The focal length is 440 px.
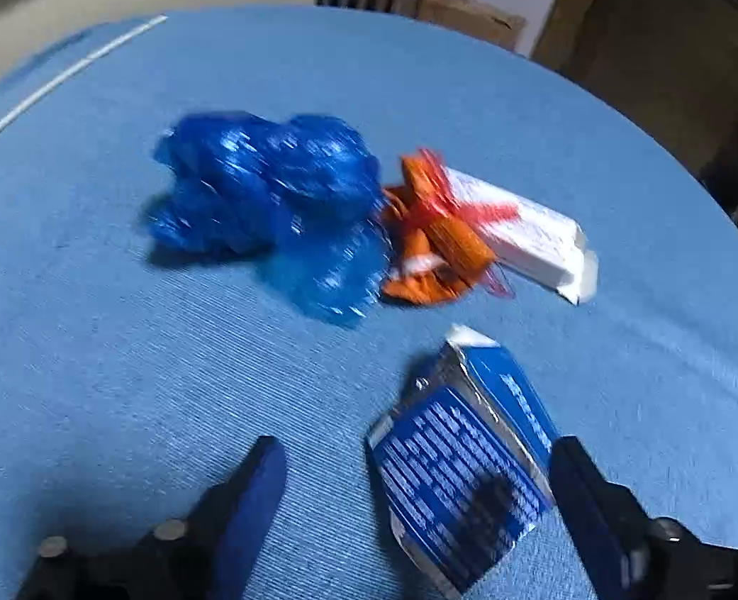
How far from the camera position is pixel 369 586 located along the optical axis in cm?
12.2

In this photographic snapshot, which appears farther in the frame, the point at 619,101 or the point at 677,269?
the point at 619,101

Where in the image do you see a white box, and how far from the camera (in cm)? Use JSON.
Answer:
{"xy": [522, 233], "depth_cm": 21.9}

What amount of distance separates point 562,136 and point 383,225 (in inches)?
10.09

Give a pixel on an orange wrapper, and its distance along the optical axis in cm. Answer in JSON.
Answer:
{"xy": [436, 233], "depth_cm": 19.3}

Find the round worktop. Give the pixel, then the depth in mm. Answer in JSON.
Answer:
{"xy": [83, 354], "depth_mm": 156}

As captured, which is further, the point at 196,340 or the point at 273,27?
the point at 273,27

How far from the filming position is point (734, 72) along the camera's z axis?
132.9 centimetres

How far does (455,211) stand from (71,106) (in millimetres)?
329

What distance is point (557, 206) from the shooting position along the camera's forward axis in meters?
0.277

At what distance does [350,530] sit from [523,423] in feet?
0.234

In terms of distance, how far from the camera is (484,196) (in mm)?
233

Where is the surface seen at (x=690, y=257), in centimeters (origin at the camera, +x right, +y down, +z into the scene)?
(25.5, -3.9, 28.0)

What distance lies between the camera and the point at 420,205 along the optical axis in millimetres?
196

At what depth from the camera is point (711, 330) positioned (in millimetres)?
231

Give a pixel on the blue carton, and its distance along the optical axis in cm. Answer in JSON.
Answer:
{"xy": [463, 467], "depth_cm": 13.2}

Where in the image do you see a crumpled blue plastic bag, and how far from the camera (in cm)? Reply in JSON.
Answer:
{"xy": [267, 191], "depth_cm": 17.0}

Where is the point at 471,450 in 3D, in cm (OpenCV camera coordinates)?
(3.3, 4.9, 13.5)

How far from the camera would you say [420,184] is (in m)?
0.197

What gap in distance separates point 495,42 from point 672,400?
6.608 feet

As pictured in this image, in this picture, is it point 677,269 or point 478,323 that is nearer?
point 478,323

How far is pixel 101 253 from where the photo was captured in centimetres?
19.0
